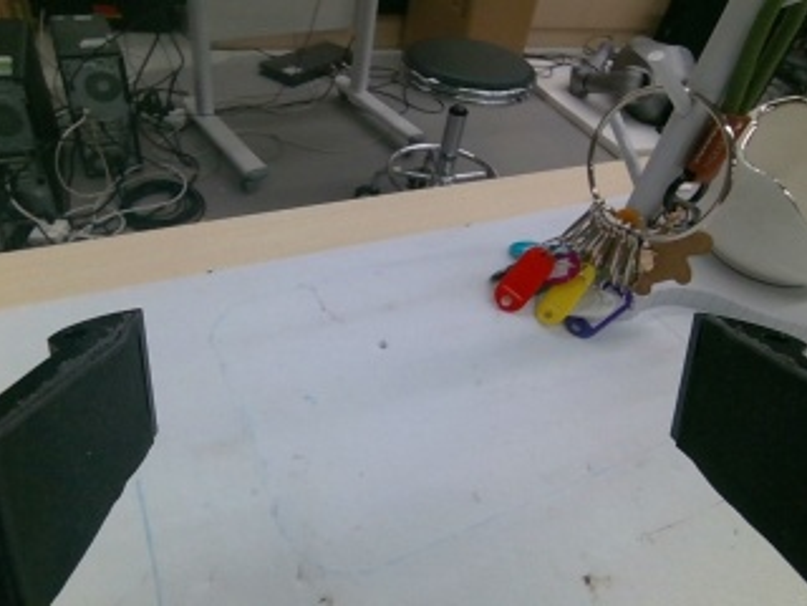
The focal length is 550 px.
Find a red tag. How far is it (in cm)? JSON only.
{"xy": [530, 271], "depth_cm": 35.3}
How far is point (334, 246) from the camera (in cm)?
40.6
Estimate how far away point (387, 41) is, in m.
2.47
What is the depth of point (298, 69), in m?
2.11
